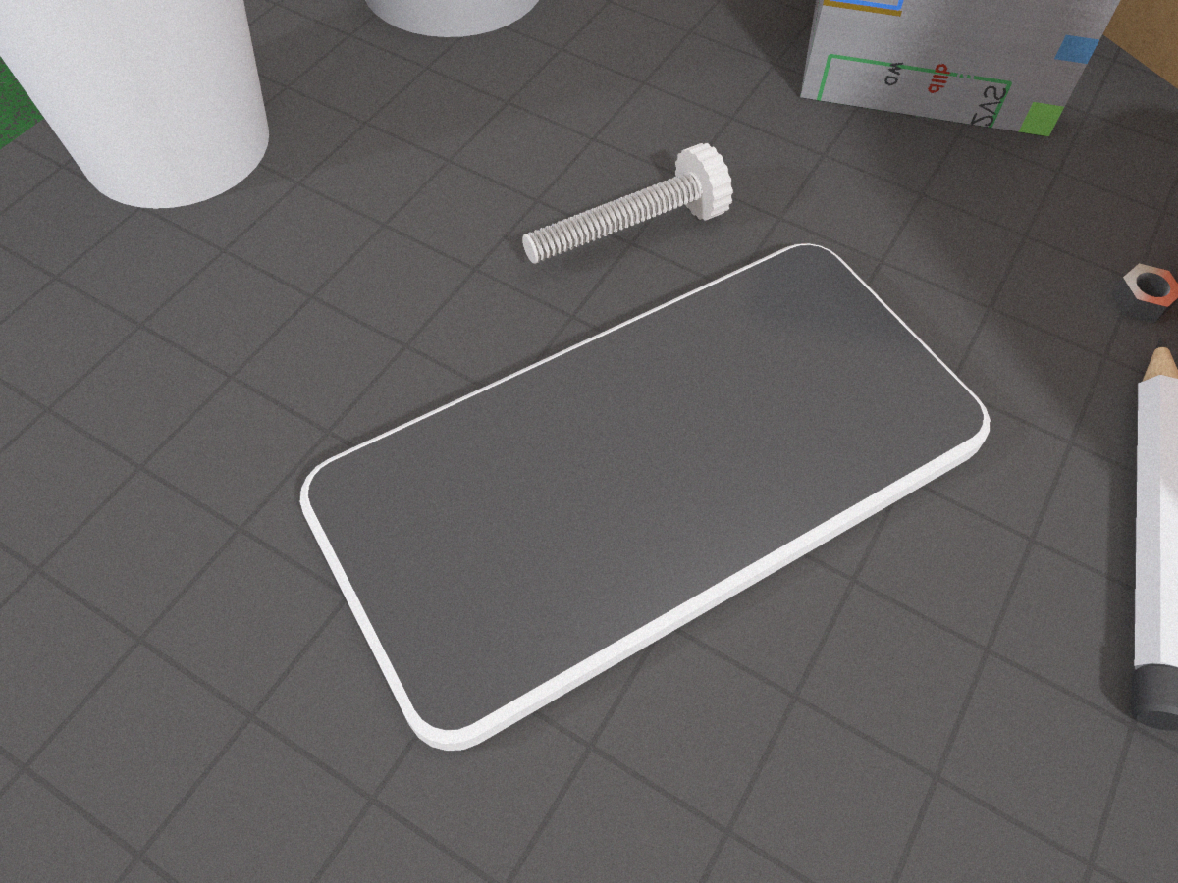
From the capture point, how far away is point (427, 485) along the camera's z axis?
0.209 meters

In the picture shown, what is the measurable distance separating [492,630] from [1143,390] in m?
0.162

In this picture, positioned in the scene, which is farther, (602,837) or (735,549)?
(735,549)

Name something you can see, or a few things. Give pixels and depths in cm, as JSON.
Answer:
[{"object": "pencil", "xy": [1156, 546], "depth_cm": 20.3}, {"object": "phone", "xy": [629, 486], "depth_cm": 21.0}]

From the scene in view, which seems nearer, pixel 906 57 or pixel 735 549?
pixel 735 549

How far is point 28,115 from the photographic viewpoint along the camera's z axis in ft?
4.678

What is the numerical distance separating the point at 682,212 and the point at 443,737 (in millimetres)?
155

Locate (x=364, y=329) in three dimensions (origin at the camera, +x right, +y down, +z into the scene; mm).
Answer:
(-56, -28, 242)

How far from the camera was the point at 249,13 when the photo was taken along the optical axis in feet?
1.018

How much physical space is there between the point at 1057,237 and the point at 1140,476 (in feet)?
0.260

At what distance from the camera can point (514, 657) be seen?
189mm

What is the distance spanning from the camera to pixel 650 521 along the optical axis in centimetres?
20.5

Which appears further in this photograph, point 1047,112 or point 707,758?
point 1047,112

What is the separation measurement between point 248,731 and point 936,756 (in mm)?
134

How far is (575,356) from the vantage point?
0.750 feet

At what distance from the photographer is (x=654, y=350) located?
230 millimetres

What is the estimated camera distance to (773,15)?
1.032 ft

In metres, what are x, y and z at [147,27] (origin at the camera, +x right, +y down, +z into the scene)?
(-0.099, -0.093, 0.217)
